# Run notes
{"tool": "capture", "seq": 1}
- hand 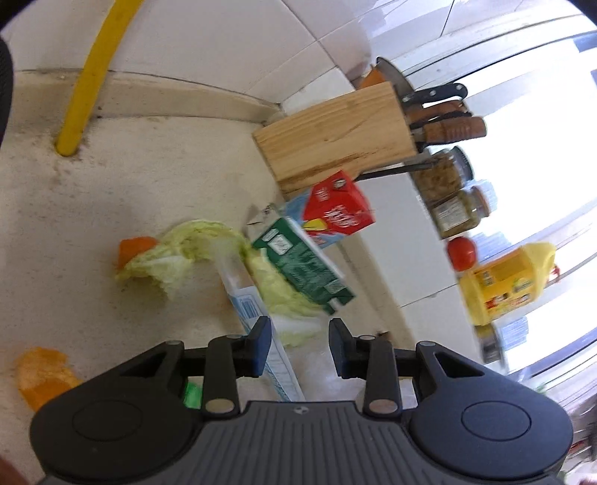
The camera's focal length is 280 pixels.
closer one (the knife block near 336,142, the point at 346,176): the point at 346,176
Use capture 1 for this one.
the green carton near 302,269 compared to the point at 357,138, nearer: the green carton near 302,269
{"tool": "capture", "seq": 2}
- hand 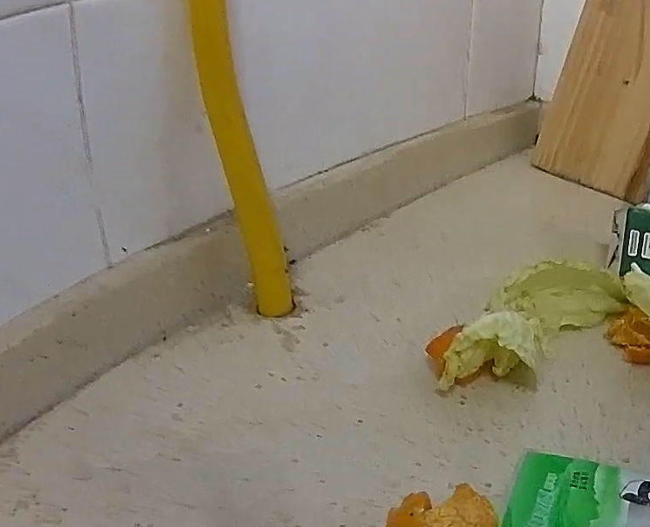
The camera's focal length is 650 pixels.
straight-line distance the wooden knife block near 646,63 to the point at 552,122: 9.8 cm
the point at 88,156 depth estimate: 27.3 cm
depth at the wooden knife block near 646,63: 41.0 cm
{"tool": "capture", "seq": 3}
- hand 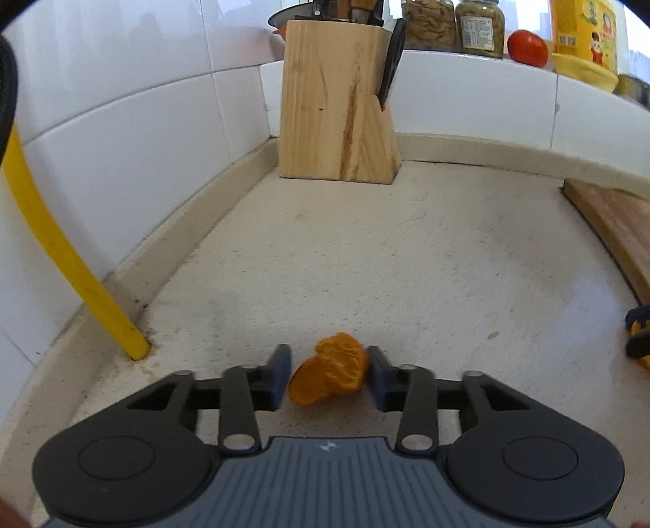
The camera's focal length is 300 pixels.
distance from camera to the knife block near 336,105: 29.9 cm
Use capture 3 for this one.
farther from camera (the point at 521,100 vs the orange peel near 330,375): the point at 521,100
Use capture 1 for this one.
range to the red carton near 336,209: 29.5 cm
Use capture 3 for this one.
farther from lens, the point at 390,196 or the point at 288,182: the point at 288,182
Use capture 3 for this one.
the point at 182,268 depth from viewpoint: 25.7 cm
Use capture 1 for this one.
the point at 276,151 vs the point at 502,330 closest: the point at 276,151
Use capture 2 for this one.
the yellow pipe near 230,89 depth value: 29.7 cm
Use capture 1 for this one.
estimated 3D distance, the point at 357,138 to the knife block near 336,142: 2.9 cm
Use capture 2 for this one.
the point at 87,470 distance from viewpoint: 23.5 cm
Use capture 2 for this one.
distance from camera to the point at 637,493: 20.1 cm
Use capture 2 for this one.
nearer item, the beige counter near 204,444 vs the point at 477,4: the beige counter near 204,444
